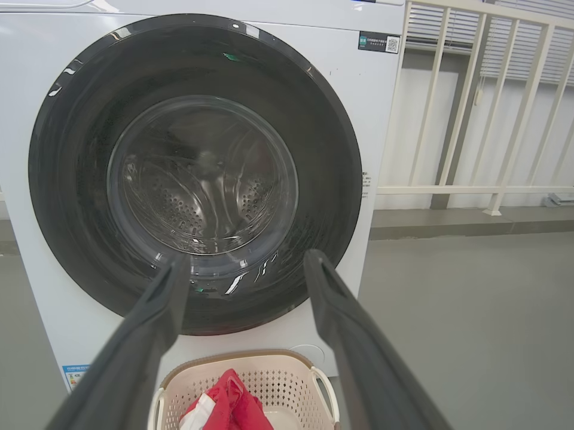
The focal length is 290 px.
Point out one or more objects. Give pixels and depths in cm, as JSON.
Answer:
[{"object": "door", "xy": [197, 173], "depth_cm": 46.1}]

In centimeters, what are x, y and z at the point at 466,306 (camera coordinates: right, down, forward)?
(56.1, 28.6, 96.5)

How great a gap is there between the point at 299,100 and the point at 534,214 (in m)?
1.82

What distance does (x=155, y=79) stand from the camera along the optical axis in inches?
13.90

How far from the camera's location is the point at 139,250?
1.524 feet

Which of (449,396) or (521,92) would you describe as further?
(521,92)

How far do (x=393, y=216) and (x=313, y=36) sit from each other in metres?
1.28

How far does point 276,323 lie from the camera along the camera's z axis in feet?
1.85

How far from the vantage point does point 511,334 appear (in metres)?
0.85

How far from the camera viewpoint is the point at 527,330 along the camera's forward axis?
867mm

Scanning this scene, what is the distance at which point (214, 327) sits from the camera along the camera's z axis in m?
0.49

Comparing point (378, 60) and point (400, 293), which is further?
point (400, 293)

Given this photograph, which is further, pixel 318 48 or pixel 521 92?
pixel 521 92

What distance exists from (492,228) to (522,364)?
0.95 metres

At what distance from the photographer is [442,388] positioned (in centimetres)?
67.5

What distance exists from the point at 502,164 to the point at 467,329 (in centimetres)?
115.4

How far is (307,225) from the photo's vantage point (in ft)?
1.56

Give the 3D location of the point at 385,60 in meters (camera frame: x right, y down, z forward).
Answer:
(0.147, -0.232, 0.442)
